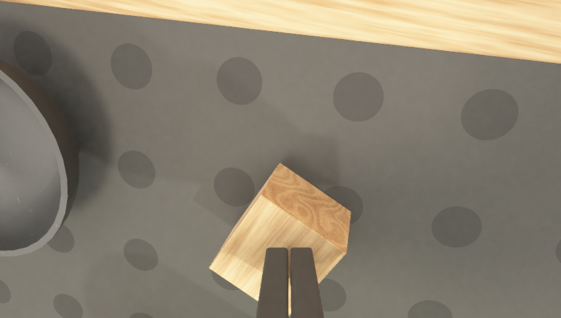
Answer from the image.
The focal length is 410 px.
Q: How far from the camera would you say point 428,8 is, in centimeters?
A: Roughly 14.2 centimeters.
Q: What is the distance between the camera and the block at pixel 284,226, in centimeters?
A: I'd say 14.7 centimeters.
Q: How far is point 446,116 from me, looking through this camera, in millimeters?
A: Somewhere near 152 millimeters.
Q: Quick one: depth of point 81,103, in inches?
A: About 7.2 inches.
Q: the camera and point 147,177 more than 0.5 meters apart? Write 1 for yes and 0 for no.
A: 0
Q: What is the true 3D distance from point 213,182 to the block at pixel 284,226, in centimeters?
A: That's roughly 5.1 centimeters.
